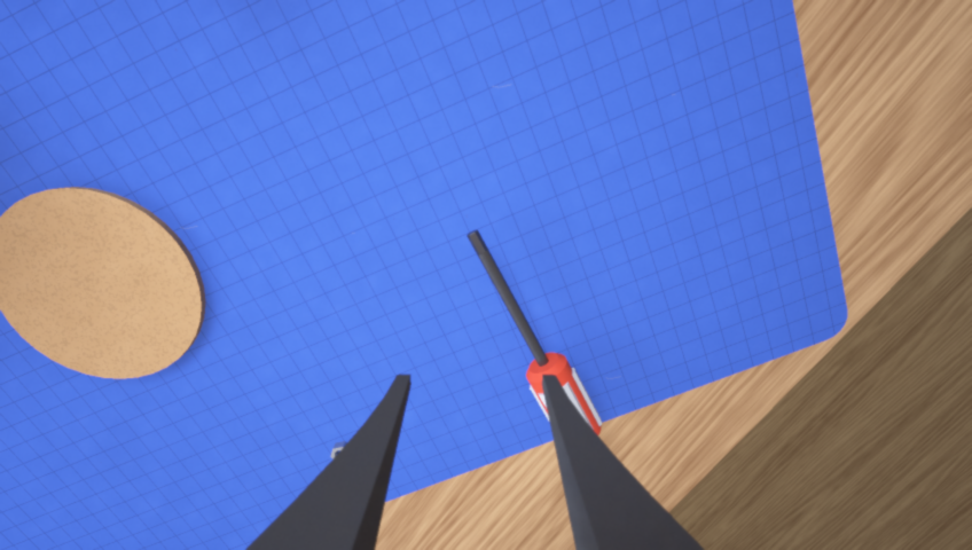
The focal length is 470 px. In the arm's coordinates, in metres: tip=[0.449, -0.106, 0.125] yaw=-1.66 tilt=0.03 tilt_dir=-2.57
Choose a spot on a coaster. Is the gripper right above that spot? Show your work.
Coaster: pixel (99, 282)
Going straight down, the gripper lands at: (474, 273)
Gap right in the picture ~ -0.172 m
Gap up in the picture ~ -0.003 m
Picture right, in the arm's axes = (cos(yaw), sin(yaw)) = (cos(-1.66), sin(-1.66)) = (-0.089, -0.996)
Picture up, in the arm's axes = (-sin(yaw), cos(yaw)) = (0.996, -0.089)
Move = gap right * picture right + gap up * picture up = -0.172 * (-0.089, -0.996) + (-0.003) * (0.996, -0.089) = (0.012, 0.172) m
Target = tip + move = (0.449, -0.106) + (0.012, 0.172) = (0.461, 0.066) m
Distance to move = sqrt(0.012**2 + 0.172**2) = 0.172 m
Lined up (within 0.02 m)? 0.172 >= 0.02, so no
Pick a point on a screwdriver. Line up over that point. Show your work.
Screwdriver: pixel (541, 359)
Going straight down, the gripper lands at: (474, 273)
Gap right in the picture ~ 0.033 m
Gap up in the picture ~ -0.039 m
Picture right, in the arm's axes = (cos(yaw), sin(yaw)) = (cos(-1.66), sin(-1.66)) = (-0.089, -0.996)
Picture up, in the arm's axes = (-sin(yaw), cos(yaw)) = (0.996, -0.089)
Move = gap right * picture right + gap up * picture up = 0.033 * (-0.089, -0.996) + (-0.039) * (0.996, -0.089) = (-0.042, -0.029) m
Target = tip + move = (0.449, -0.106) + (-0.042, -0.029) = (0.407, -0.135) m
Distance to move = sqrt((-0.042)**2 + (-0.029)**2) = 0.051 m
Already lined up (within 0.02 m)? 0.051 >= 0.02, so no
